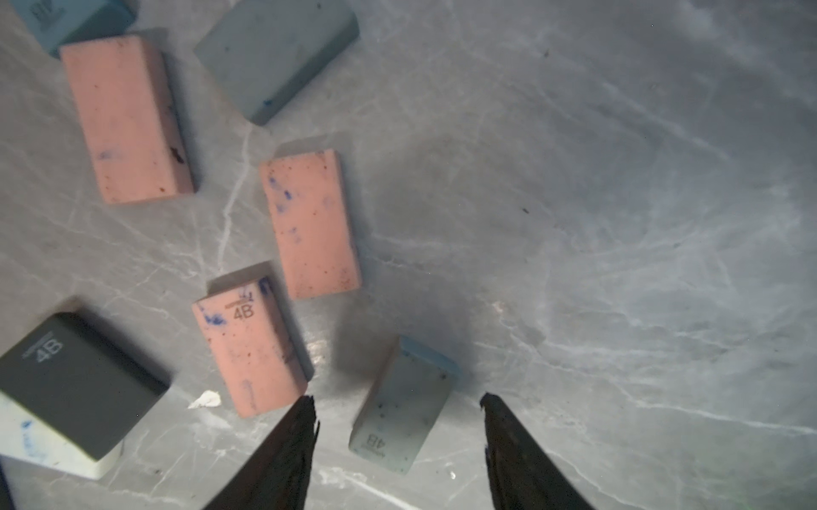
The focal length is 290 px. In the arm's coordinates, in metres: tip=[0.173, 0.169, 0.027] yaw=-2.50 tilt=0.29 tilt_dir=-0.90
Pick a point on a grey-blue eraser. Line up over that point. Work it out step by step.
Grey-blue eraser: pixel (403, 408)
Where the gripper would land: (401, 391)
Error right in the image ≈ 0.001 m
Error up in the image ≈ -0.007 m
Image right, in the arm's axes = (cos(yaw), sin(yaw)) = (cos(-2.50), sin(-2.50)) = (-0.801, -0.598)
Image up, in the arm's axes = (-sin(yaw), cos(yaw)) = (0.598, -0.801)
Move = error right × image right + error up × image up = 0.001 × (-0.801, -0.598) + (-0.007) × (0.598, -0.801) = (-0.005, 0.005) m
New position = tip + move = (0.173, 0.169) + (-0.005, 0.005) = (0.168, 0.174) m
Distance to move = √((-0.005)² + 0.005²) = 0.007 m
Lined up before the move (within 0.02 m)? 0.007 < 0.02, so yes
